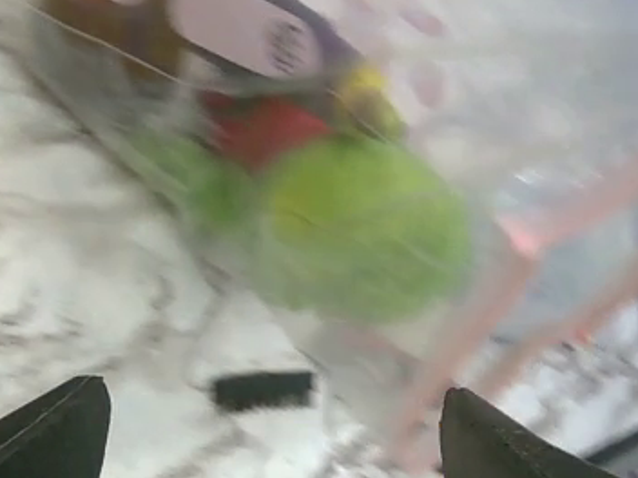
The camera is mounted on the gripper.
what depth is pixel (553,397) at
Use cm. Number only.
67.7

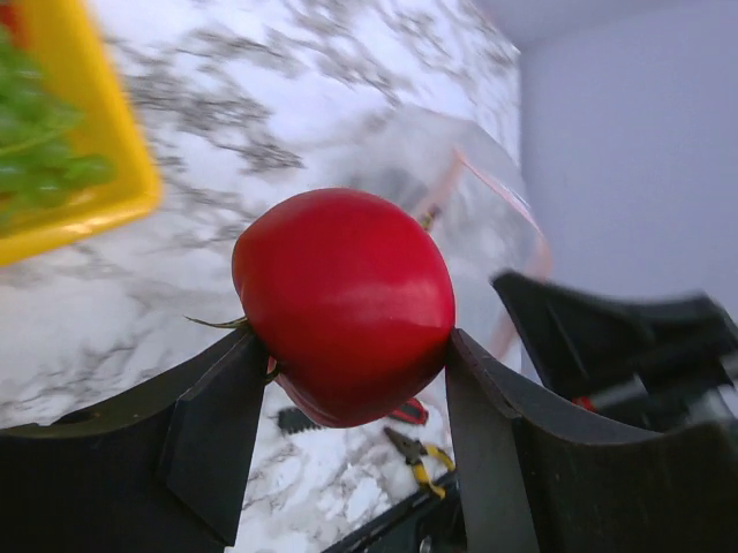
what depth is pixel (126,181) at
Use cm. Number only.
25.3

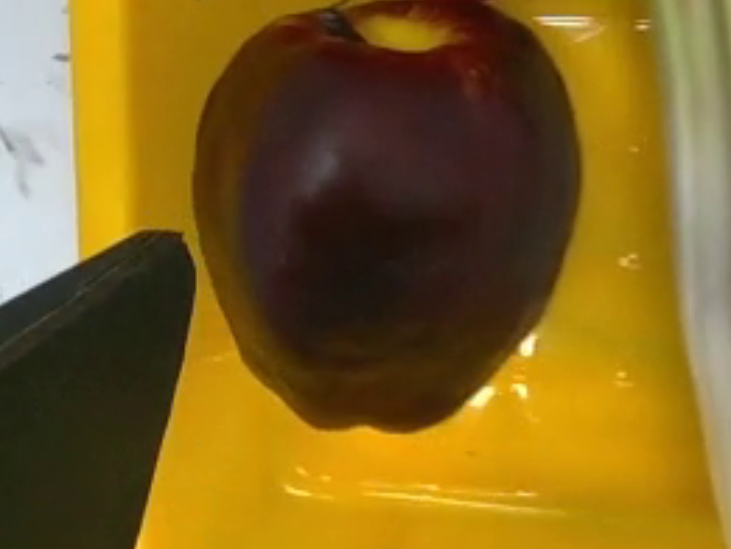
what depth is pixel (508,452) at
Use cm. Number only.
25.9

